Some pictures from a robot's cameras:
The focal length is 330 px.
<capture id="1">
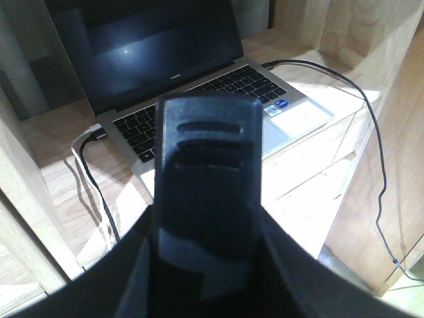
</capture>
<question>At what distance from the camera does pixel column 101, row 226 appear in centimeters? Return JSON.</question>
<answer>{"result_cm": 37.8}</answer>
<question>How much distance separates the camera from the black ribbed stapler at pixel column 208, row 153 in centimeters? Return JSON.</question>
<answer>{"result_cm": 8.7}</answer>
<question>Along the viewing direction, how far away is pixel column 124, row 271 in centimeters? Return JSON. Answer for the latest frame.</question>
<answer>{"result_cm": 7.2}</answer>
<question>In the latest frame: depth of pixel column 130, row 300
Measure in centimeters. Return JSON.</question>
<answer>{"result_cm": 6.3}</answer>
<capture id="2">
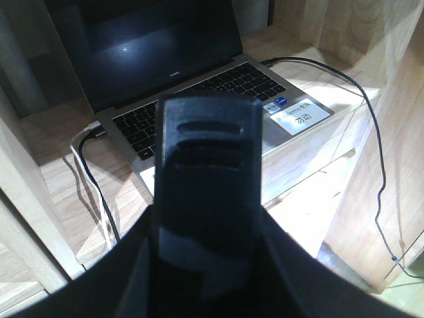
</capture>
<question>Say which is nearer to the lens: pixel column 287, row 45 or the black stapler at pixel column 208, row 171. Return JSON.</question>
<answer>{"result": "black stapler at pixel column 208, row 171"}</answer>
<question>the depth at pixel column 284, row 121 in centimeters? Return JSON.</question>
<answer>{"result_cm": 47.6}</answer>
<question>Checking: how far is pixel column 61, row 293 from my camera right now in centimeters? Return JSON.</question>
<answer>{"result_cm": 6.4}</answer>
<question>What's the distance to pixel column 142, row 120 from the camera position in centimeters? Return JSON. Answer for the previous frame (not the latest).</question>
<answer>{"result_cm": 49.5}</answer>
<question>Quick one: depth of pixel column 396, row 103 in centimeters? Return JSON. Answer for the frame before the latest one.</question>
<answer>{"result_cm": 65.4}</answer>
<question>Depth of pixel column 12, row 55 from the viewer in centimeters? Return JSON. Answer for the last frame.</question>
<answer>{"result_cm": 53.0}</answer>
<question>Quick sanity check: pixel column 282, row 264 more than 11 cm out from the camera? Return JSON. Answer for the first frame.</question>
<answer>{"result": false}</answer>
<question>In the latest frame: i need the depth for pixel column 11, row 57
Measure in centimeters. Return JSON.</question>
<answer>{"result_cm": 53.0}</answer>
